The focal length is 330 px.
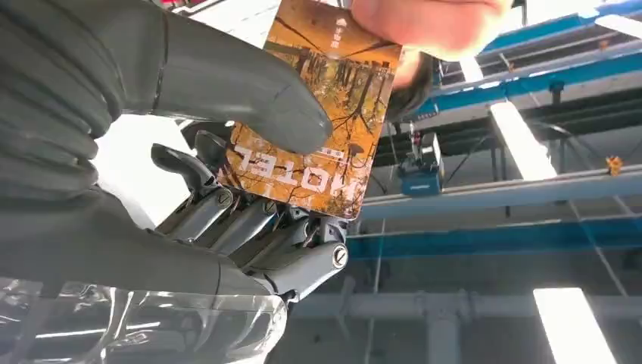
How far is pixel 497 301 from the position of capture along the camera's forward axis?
1.75 m

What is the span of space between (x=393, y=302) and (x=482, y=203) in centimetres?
88.6

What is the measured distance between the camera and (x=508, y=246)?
204.8cm

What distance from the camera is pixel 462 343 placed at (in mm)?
1716

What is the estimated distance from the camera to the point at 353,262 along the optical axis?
256.5 centimetres

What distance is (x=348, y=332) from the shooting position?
207.0 centimetres

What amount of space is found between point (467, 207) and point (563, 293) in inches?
34.82

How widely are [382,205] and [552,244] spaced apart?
3.519ft

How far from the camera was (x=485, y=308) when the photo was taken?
1751 mm

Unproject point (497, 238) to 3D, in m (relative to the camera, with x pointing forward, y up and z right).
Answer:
(2.059, -0.341, 1.108)

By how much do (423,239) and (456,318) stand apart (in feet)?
1.98

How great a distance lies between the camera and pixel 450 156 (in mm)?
3152

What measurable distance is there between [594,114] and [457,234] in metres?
1.66

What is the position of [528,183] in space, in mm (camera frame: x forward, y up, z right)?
(2062, 5, 1309)

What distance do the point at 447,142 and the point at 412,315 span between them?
1.79 meters

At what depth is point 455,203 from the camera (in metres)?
2.21

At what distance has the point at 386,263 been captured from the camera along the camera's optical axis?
250.1 centimetres

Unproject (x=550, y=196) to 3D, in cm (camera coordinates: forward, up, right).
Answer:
(201.0, -7.5, 141.5)
